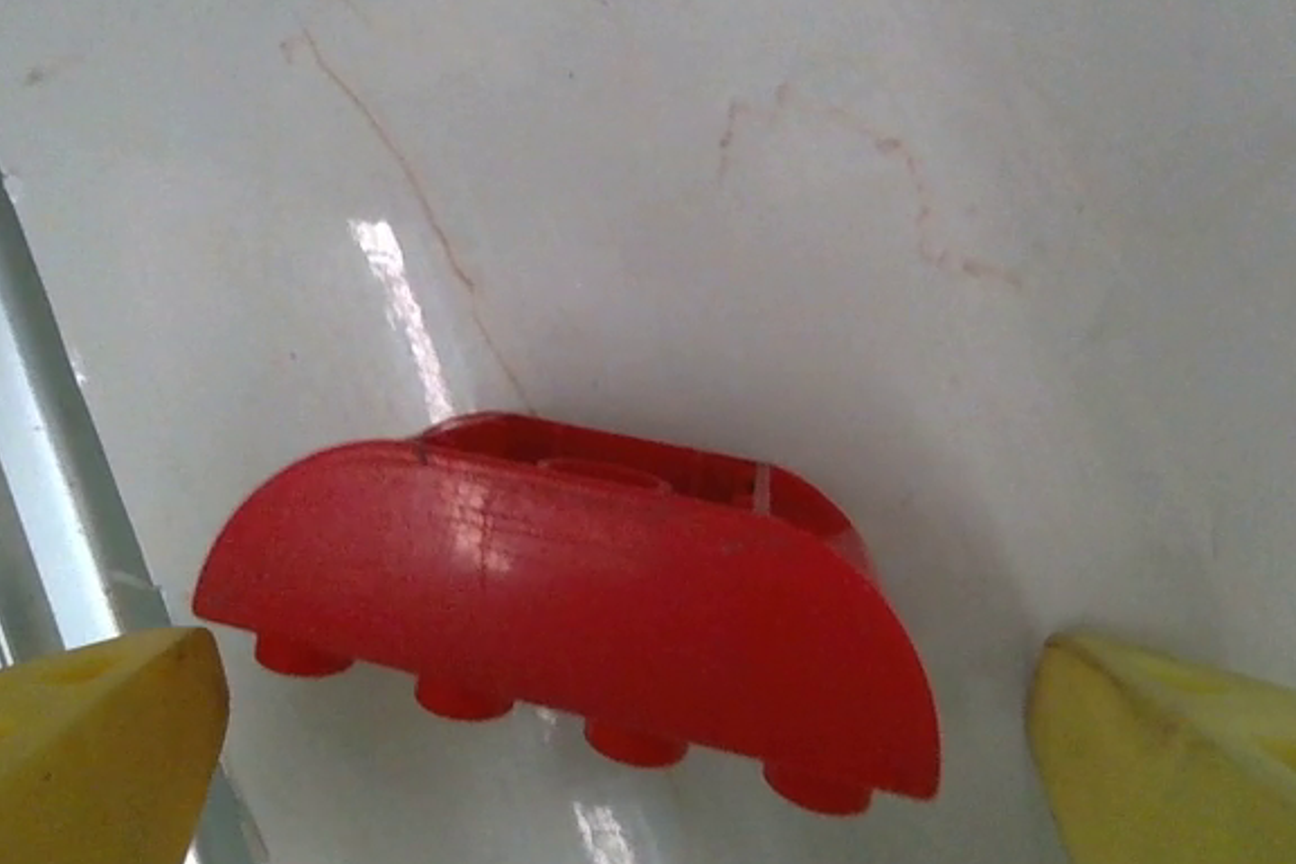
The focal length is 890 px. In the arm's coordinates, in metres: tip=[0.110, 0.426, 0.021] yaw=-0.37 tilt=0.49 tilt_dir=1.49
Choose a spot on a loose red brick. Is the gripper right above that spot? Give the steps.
Loose red brick: at (577, 606)
Where the gripper would land: (629, 673)
Offset right in the image ≈ -0.001 m
Offset up in the image ≈ 0.014 m
Image right, in the arm's axes = (cos(yaw), sin(yaw)) = (cos(-0.37), sin(-0.37)) = (0.932, -0.362)
Image up, in the arm's axes = (-sin(yaw), cos(yaw)) = (0.362, 0.932)
Move = offset right * image right + offset up * image up = -0.001 * (0.932, -0.362) + 0.014 * (0.362, 0.932) = (0.004, 0.013) m
New position = tip + move = (0.110, 0.426) + (0.004, 0.013) = (0.114, 0.439) m
Length of the move = sqrt(0.004^2 + 0.013^2) = 0.014 m
Lined up (within 0.02 m)? 0.014 < 0.02, so yes
